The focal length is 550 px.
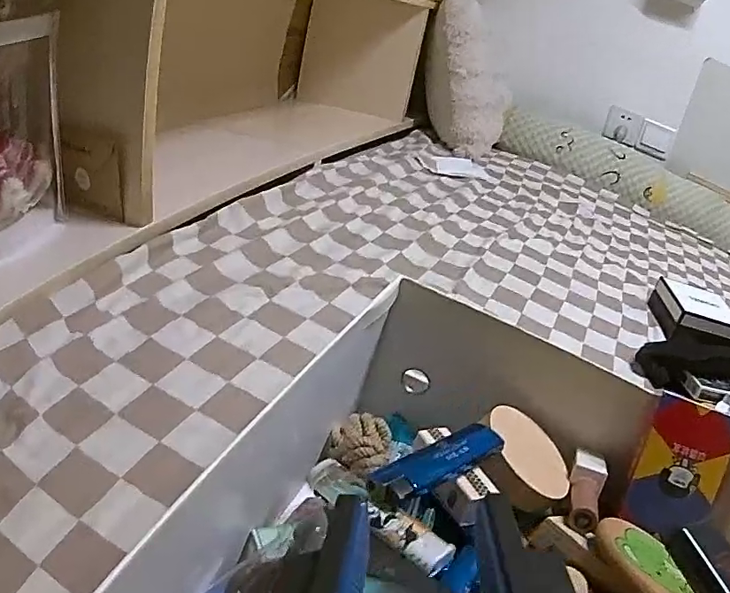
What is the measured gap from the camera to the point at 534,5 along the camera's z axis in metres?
1.15

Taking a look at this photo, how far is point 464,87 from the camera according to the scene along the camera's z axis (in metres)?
1.00

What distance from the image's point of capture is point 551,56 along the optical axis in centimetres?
119.0

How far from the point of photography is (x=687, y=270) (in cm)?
87.2

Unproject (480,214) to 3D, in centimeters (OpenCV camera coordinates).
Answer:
(17.3, -12.7, 81.3)

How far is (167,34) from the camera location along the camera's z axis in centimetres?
72.0

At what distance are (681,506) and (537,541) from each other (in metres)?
0.10

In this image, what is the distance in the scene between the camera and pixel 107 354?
372mm

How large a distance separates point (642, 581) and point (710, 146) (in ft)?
4.12

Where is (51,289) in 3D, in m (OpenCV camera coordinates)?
(-0.262, -0.014, 0.402)

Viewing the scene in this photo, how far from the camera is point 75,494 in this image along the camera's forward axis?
26.8 centimetres

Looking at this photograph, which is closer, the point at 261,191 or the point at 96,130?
the point at 96,130

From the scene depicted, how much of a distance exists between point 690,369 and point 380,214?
0.42m

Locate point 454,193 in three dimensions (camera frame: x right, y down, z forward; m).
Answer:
(0.140, -0.167, 0.855)

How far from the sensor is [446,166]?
0.94 meters

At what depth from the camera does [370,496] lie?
0.765 feet

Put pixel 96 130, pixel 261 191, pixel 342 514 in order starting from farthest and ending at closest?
pixel 261 191, pixel 96 130, pixel 342 514

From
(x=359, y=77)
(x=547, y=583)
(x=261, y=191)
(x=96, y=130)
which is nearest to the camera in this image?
(x=547, y=583)

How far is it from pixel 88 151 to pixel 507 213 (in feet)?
2.03

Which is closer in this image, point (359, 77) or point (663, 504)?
point (663, 504)

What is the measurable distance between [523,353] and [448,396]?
61 millimetres

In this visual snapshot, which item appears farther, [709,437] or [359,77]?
[359,77]

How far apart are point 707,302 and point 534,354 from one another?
1.608 feet
